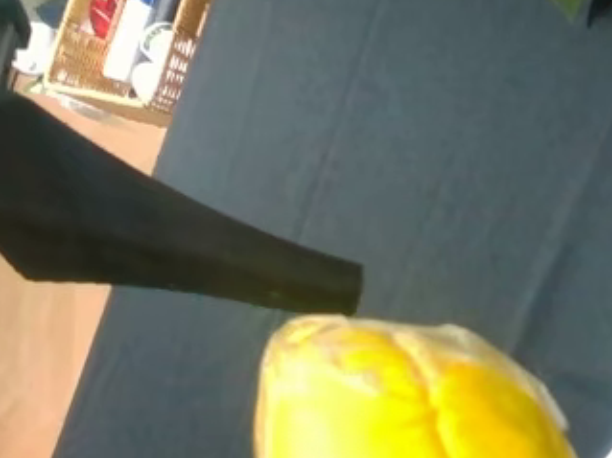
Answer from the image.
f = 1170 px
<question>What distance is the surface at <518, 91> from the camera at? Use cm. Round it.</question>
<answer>around 53 centimetres</answer>
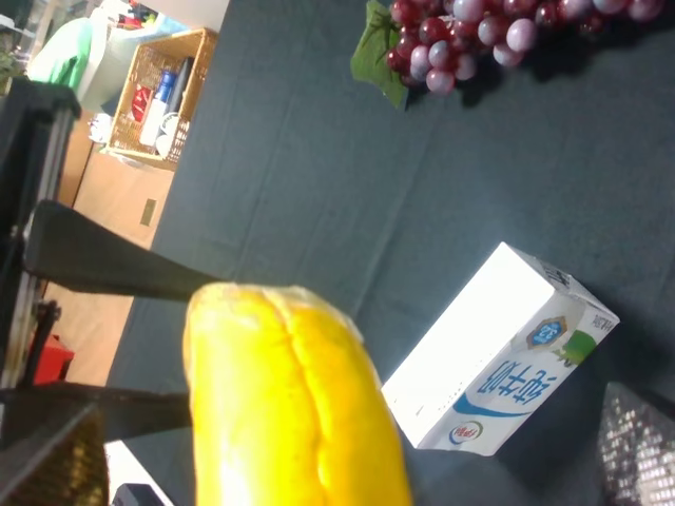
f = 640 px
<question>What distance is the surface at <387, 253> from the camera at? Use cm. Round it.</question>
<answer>around 48 centimetres</answer>
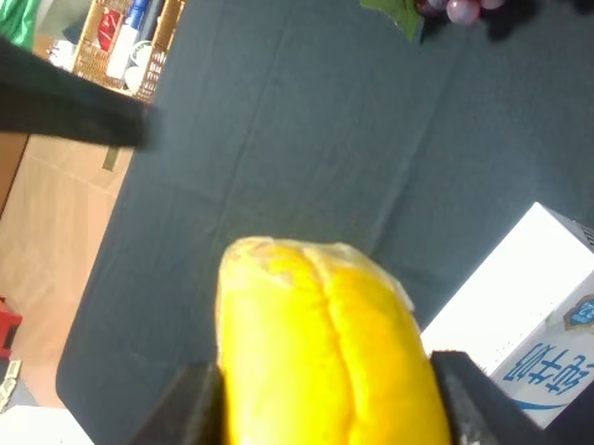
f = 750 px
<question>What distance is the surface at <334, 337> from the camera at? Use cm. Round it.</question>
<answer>around 9 centimetres</answer>
